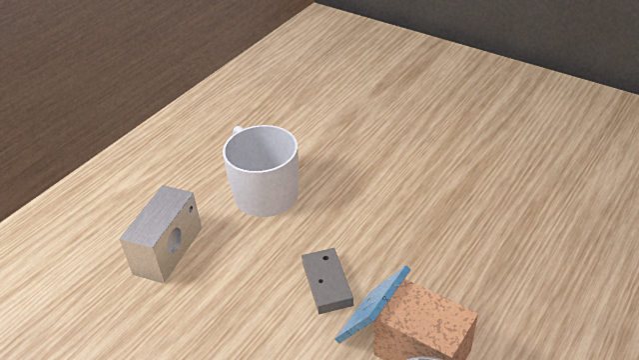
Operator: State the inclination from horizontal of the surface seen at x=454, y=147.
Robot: Approximately 0 deg.
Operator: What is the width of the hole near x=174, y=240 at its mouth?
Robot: Approximately 2.8 cm.
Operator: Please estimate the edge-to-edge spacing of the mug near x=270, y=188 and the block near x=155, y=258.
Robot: Approximately 4.5 cm.
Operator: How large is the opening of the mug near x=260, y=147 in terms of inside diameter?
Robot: Approximately 7.7 cm.
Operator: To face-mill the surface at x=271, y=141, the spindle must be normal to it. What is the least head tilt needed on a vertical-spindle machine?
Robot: Approximately 89 deg.
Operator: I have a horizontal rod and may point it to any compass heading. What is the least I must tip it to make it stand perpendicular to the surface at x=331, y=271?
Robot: Approximately 90 deg.
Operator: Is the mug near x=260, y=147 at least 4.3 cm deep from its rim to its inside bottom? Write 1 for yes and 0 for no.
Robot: 1
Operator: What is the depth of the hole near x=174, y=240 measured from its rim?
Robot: Approximately 0.5 cm.
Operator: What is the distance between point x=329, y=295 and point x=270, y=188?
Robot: Approximately 14.0 cm.
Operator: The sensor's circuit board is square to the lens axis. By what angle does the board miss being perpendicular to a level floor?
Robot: Approximately 42 deg.
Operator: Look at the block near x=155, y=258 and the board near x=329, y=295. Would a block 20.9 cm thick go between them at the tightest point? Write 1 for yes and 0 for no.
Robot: 0
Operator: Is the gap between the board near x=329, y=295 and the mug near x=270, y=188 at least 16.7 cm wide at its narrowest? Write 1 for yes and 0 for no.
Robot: 0
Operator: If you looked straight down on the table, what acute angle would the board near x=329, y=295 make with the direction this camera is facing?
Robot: Approximately 12 deg.
